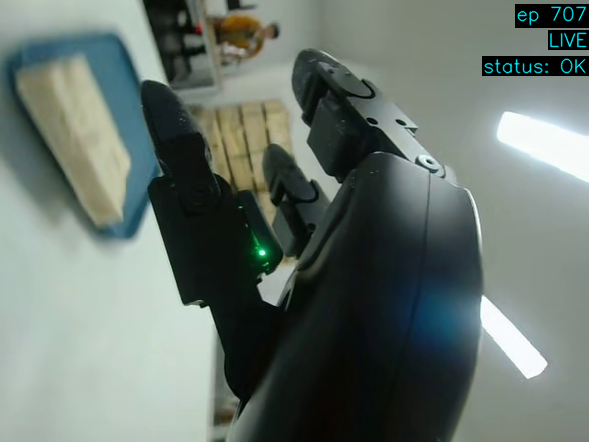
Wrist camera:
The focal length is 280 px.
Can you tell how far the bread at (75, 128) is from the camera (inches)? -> It's 6.7 inches away.
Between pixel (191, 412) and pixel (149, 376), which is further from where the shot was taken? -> Looks like pixel (191, 412).
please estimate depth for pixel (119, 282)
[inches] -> Roughly 9.8 inches from the viewpoint.
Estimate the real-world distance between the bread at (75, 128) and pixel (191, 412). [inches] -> Straight line: 15.0 inches.
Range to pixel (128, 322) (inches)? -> Around 9.9 inches.
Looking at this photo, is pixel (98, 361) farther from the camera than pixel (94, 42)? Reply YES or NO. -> NO.
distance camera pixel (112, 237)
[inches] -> Its depth is about 9.8 inches.
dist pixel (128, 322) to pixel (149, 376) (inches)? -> They're about 2.6 inches apart.
